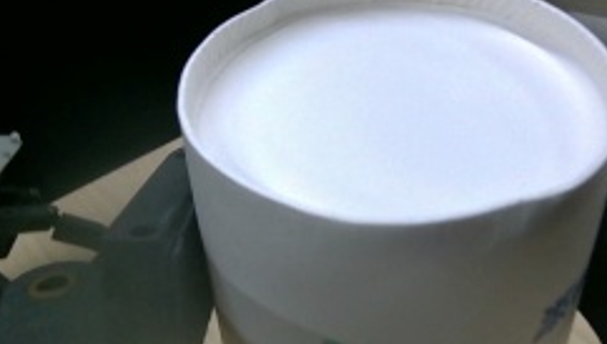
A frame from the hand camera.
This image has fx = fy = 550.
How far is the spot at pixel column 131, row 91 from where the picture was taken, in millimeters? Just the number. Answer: 954
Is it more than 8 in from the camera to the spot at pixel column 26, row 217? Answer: yep
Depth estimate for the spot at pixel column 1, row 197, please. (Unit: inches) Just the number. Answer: 16.4
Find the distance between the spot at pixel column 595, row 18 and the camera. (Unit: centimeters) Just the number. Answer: 162.3
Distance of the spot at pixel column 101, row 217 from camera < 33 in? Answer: yep
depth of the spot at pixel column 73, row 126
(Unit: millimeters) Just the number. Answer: 919
